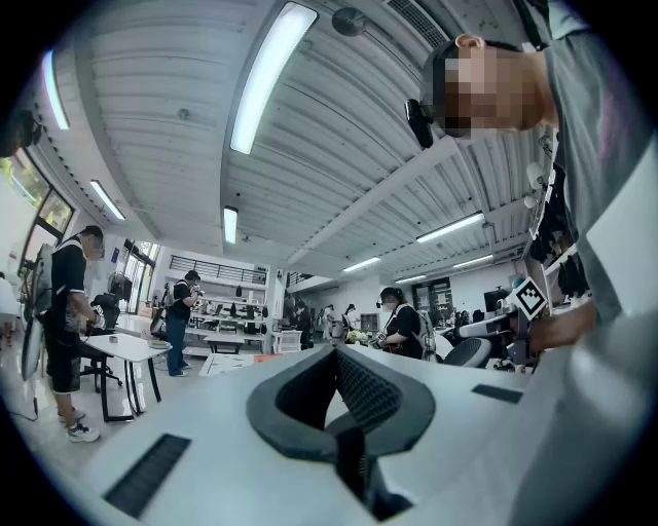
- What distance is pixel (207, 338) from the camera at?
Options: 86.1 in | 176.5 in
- 86.1 in
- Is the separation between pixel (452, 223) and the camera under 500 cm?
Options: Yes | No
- Yes
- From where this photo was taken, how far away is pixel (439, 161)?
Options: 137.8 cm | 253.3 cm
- 137.8 cm
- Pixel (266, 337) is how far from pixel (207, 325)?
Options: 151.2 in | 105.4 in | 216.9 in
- 105.4 in
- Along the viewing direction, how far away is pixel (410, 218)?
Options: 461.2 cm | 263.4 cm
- 263.4 cm
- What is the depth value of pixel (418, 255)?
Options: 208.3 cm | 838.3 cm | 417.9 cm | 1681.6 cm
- 417.9 cm
